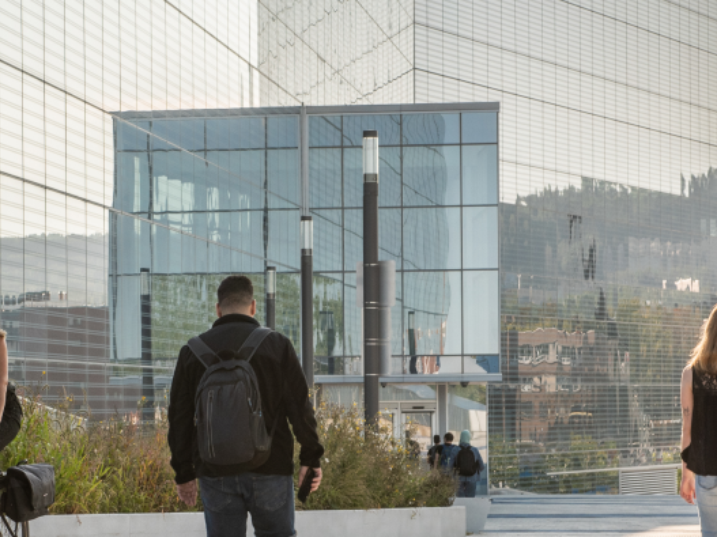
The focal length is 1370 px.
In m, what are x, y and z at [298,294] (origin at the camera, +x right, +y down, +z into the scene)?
(-1.45, 0.63, 33.16)

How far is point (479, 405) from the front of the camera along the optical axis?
108 feet

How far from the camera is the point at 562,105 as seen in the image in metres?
45.0

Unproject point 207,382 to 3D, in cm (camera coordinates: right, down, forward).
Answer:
(-63, 47, 567)

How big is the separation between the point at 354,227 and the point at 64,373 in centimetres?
1483

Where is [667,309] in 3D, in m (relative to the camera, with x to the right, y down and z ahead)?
(10.61, 1.40, 47.62)

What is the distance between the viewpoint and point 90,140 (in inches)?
863

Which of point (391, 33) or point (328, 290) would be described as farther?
point (391, 33)

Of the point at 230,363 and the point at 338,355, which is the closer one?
the point at 230,363

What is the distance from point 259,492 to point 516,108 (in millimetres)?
38559

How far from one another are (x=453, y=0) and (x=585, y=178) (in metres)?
7.59

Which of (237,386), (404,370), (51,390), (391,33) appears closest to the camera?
(237,386)

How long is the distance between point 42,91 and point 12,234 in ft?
8.25

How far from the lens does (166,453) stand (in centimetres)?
1139

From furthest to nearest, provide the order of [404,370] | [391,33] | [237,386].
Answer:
[391,33] → [404,370] → [237,386]

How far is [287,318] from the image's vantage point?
32.9m

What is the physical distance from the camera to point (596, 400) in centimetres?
4319

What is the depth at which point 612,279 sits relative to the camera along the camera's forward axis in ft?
149

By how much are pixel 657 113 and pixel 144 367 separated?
27894 mm

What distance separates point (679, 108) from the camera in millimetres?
49500

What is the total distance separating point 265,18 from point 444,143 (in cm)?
524

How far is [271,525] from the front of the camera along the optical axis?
574cm
